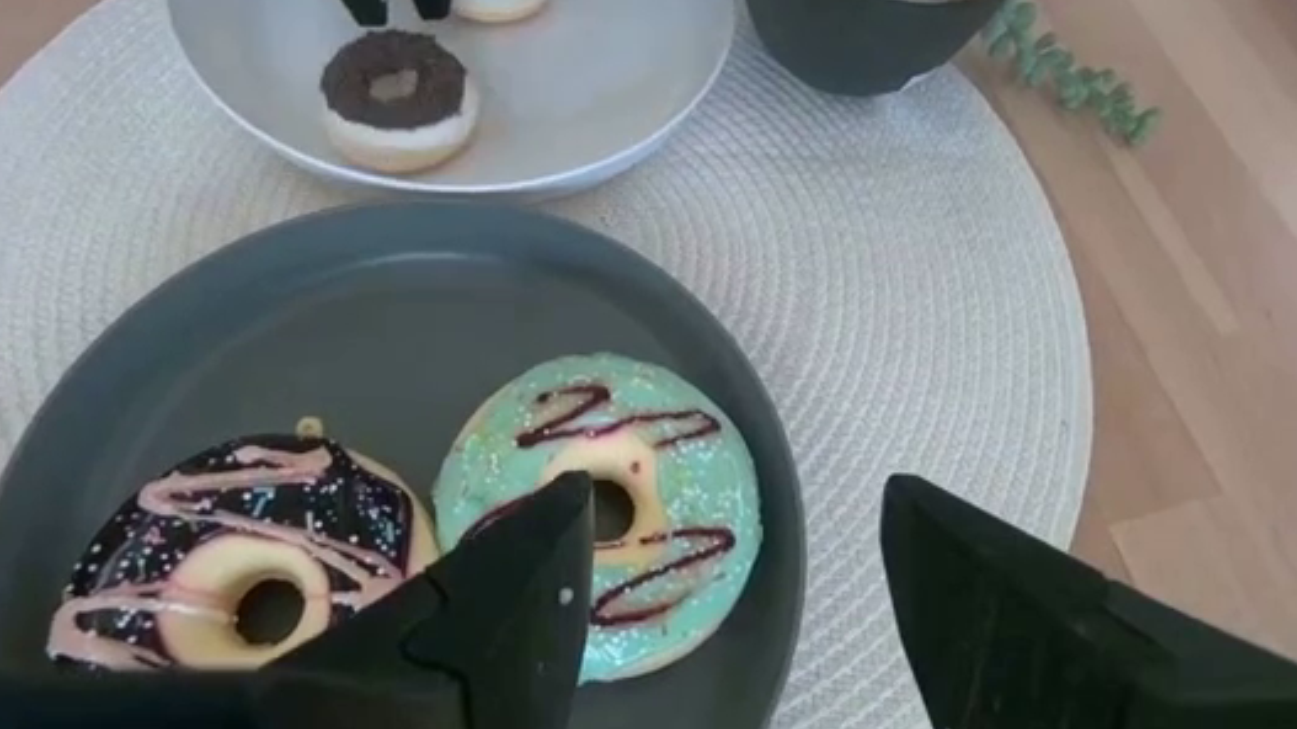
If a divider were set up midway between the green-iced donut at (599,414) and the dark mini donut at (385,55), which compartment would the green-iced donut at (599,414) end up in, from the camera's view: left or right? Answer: right
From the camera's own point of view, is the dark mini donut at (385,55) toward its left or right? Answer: left
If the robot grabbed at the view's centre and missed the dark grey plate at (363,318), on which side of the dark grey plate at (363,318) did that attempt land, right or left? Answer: right
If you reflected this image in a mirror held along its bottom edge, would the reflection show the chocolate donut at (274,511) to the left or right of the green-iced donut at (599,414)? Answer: left
